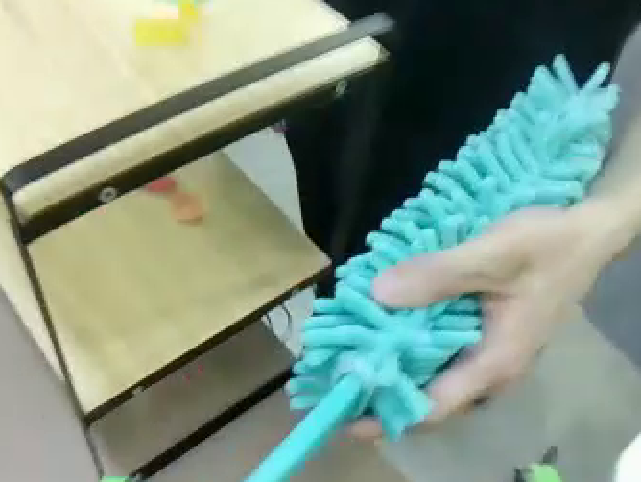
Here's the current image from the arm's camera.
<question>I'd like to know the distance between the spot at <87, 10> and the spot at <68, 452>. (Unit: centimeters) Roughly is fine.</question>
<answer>36 cm</answer>
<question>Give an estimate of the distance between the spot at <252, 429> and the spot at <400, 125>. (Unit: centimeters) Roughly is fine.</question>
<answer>33 cm</answer>
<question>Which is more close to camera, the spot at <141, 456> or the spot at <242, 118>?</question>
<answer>the spot at <242, 118></answer>
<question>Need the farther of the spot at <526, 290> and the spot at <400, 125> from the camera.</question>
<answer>the spot at <400, 125></answer>
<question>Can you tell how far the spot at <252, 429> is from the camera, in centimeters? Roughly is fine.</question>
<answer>56 cm</answer>
